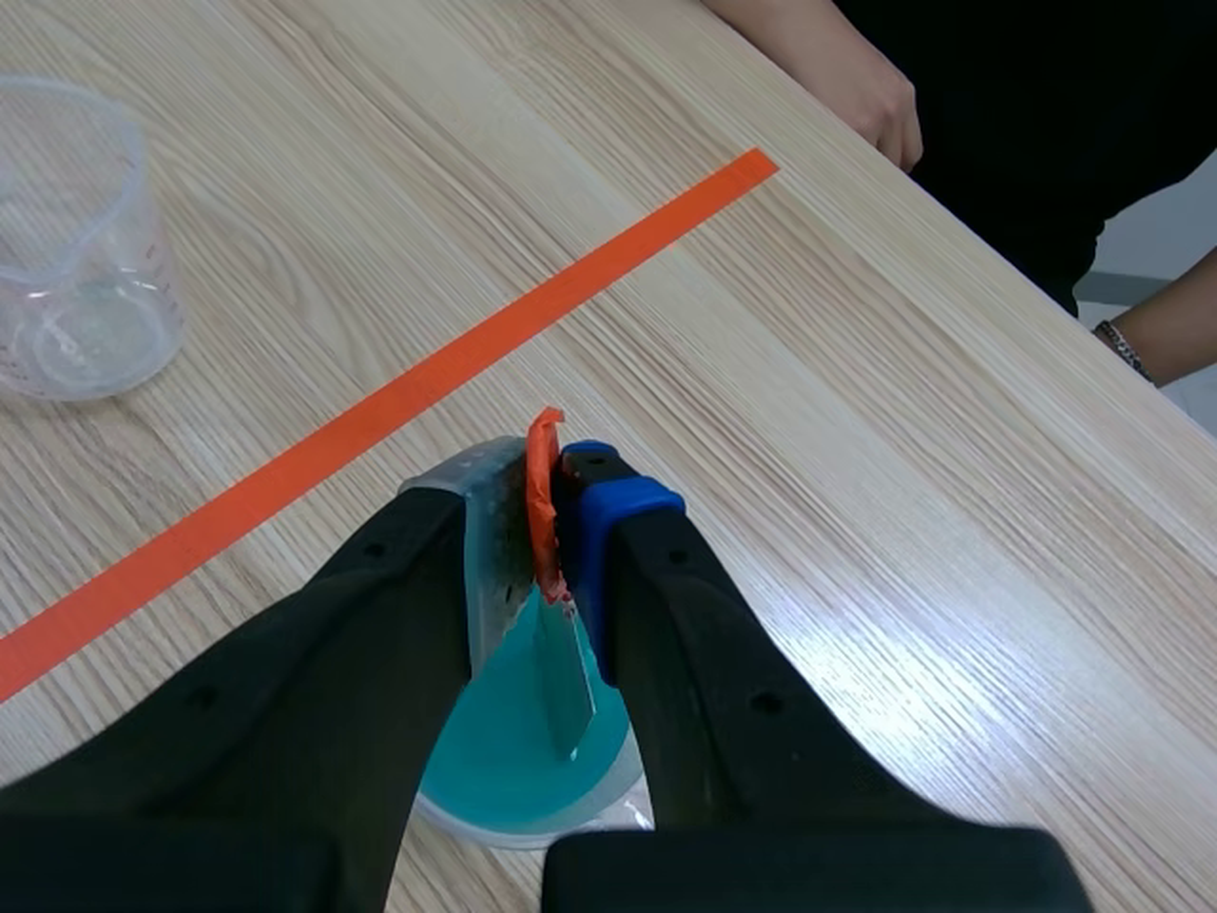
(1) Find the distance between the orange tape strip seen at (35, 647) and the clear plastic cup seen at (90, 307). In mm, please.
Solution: about 122 mm
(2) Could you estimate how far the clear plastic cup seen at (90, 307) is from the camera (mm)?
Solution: about 253 mm
